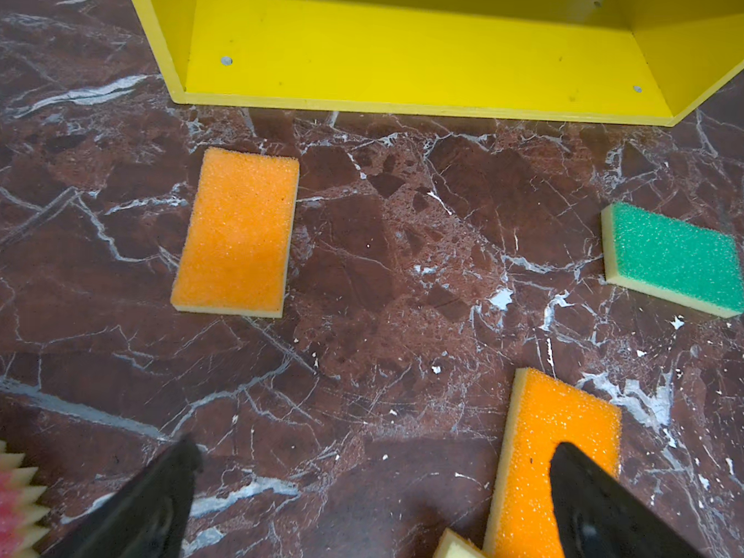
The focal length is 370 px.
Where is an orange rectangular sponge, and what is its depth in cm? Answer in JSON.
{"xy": [235, 254], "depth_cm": 25.3}
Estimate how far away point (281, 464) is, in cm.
22.8
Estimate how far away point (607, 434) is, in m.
0.247
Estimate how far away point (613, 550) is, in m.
0.071
